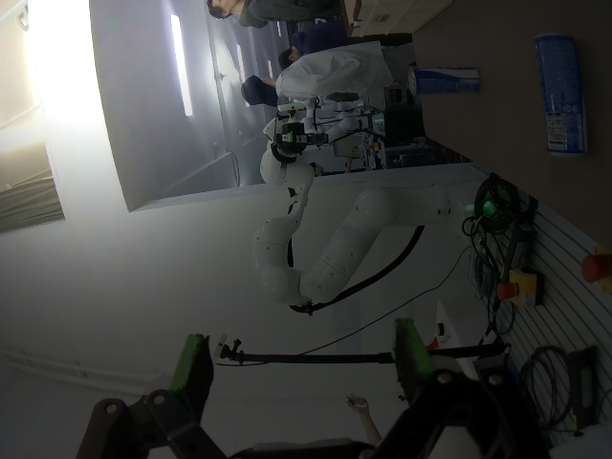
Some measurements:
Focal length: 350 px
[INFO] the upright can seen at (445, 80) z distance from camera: 0.55 metres
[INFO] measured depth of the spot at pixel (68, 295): 2.26 metres
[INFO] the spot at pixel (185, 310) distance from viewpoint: 2.22 metres
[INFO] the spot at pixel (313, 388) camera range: 2.64 metres
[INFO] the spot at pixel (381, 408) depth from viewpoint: 2.52 metres
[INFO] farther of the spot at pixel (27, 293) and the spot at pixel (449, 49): the spot at pixel (27, 293)
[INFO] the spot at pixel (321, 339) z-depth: 2.30 metres
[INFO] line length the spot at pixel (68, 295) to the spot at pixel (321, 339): 2.01 metres
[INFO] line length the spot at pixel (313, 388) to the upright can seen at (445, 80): 2.61 metres
